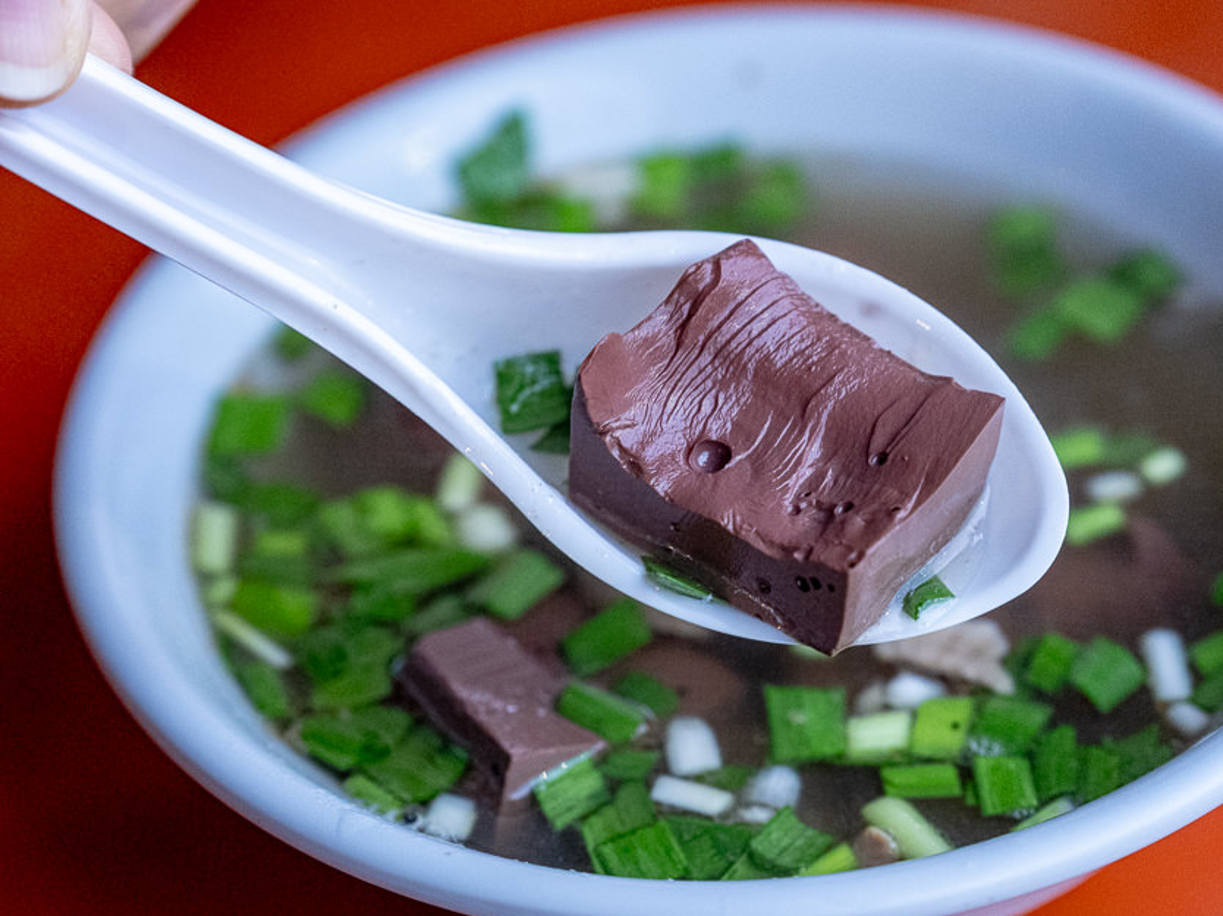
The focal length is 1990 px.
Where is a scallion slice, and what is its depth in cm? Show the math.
Location: (643, 855)
Edges: (594, 853), (687, 861)
Apparent size = sqrt((687 - 594)**2 + (861 - 853)**2) = 93 px
Actual size ~ 1.0 cm
Distance from the camera = focal length * actual size / apparent size = 1990 * 1.0 / 93 = 21.4 cm
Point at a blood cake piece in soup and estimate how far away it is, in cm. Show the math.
Location: (776, 449)
Edges: (582, 364), (955, 531)
Apparent size = sqrt((955 - 582)**2 + (531 - 364)**2) = 409 px
Actual size ~ 4.3 cm
Distance from the camera = focal length * actual size / apparent size = 1990 * 4.3 / 409 = 20.9 cm
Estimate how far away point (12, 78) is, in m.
0.19
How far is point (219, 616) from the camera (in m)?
0.25
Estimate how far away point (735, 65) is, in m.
0.30
